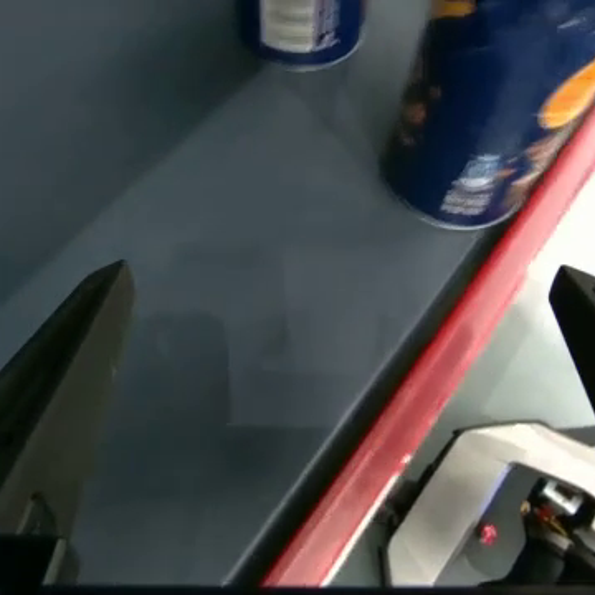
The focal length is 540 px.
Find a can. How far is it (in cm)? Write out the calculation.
Location: (299, 33)
Endpoints: (240, 34), (361, 34)
Span in pixels = 361 - 240 = 121 px
Actual span: about 5.8 cm
Depth = focal length * actual span / span in pixels = 540 * 5.8 / 121 = 25.9 cm
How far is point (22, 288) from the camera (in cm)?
22.0
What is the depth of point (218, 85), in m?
0.27
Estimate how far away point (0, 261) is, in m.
0.23
